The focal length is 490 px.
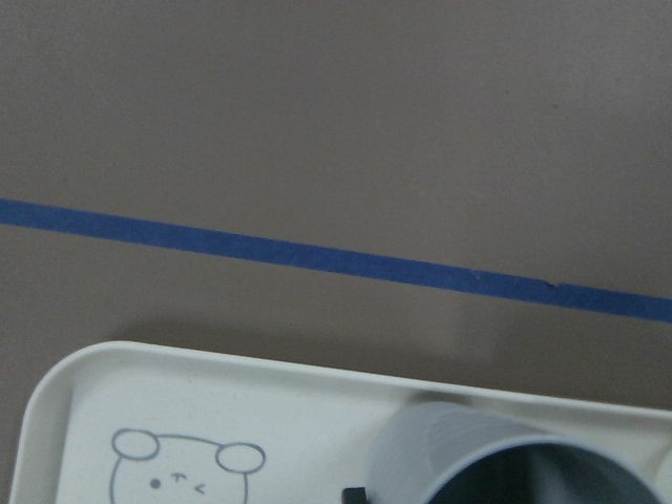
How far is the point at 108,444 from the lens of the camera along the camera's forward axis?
0.619ft

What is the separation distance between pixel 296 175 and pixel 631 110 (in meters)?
0.145

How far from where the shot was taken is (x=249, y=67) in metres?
0.201

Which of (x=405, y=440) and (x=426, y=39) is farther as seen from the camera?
(x=426, y=39)

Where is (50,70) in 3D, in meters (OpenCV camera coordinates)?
(-0.116, -0.075, 0.198)

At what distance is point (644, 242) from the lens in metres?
0.204

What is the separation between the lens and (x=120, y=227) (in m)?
0.196

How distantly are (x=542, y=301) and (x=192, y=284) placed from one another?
142mm

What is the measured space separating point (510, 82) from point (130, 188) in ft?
0.535

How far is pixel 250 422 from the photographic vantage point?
0.627 ft

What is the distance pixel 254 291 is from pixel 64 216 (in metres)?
0.081

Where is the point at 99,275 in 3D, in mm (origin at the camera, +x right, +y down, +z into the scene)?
(-94, 8, 194)

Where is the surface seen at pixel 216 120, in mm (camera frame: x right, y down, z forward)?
(-49, -55, 200)

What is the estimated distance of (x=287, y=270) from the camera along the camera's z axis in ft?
0.647

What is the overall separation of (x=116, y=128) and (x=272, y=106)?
0.210 feet

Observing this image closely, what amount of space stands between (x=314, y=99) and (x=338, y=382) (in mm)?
115

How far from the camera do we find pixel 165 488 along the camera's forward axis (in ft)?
0.620

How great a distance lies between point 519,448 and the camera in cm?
19.4

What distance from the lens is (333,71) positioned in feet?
0.665
